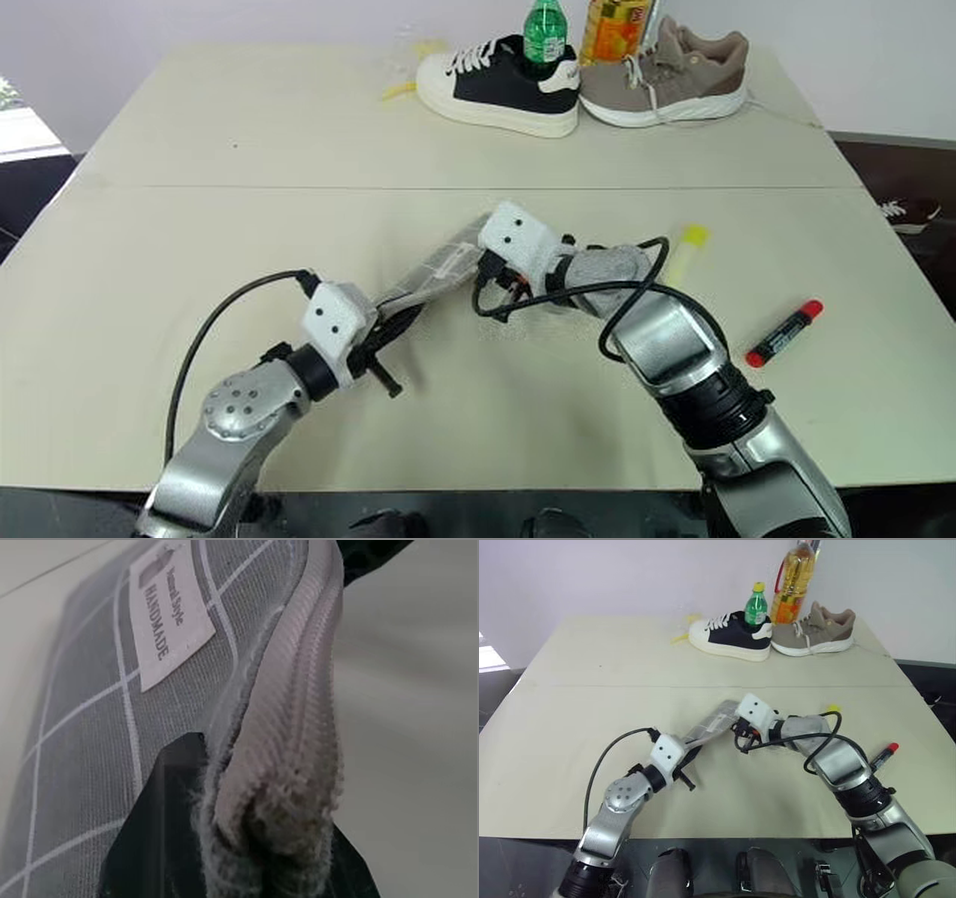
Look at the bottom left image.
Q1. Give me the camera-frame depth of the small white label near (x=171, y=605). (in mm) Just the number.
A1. 135

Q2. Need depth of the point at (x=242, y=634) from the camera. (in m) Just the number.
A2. 0.108

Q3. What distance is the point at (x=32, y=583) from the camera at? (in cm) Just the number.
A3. 27.7

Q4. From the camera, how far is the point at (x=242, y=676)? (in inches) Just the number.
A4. 3.0

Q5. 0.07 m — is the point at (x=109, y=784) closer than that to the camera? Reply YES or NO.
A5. NO.

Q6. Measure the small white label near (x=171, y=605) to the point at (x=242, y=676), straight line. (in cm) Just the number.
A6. 6.6

